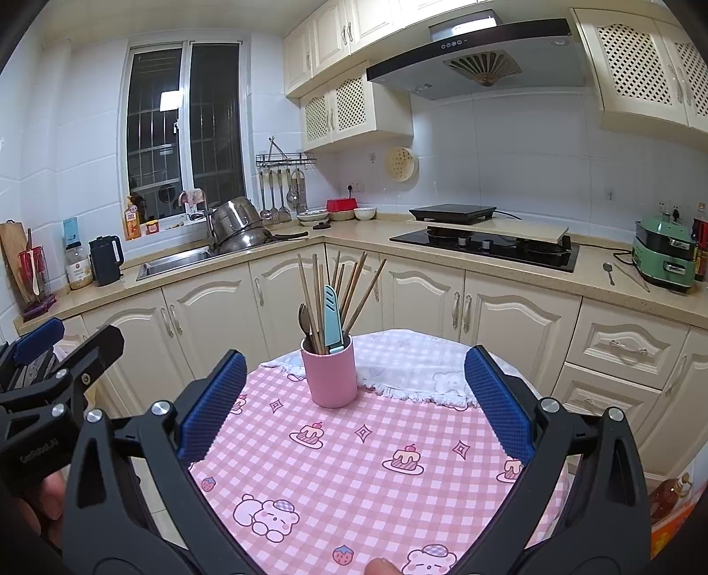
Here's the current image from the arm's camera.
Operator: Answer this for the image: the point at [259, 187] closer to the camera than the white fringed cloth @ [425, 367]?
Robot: no
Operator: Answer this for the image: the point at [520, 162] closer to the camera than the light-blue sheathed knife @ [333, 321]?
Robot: no
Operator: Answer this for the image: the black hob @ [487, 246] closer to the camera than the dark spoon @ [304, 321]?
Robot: no
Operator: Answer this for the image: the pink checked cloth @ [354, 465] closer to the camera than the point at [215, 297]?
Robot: yes
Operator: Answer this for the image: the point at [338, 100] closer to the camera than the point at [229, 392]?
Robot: no
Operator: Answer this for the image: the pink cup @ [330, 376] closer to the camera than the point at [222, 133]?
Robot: yes
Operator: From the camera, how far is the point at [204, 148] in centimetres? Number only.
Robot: 148.0
